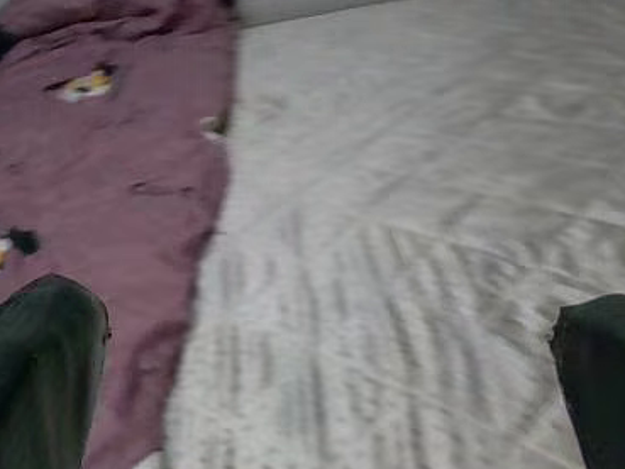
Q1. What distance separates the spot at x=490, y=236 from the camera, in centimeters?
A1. 69.4 centimetres

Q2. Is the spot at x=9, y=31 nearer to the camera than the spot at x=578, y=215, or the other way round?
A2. The spot at x=578, y=215

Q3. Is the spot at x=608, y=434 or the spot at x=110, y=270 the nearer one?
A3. The spot at x=608, y=434

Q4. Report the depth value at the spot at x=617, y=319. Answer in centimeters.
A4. 9.0 centimetres

